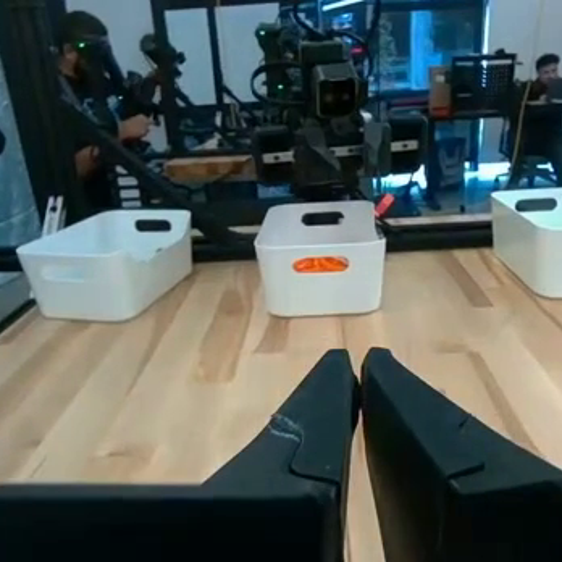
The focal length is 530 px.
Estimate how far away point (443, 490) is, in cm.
6.0
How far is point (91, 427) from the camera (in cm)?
40.2
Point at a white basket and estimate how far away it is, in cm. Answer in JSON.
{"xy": [107, 265], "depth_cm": 55.5}
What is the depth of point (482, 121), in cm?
355.1
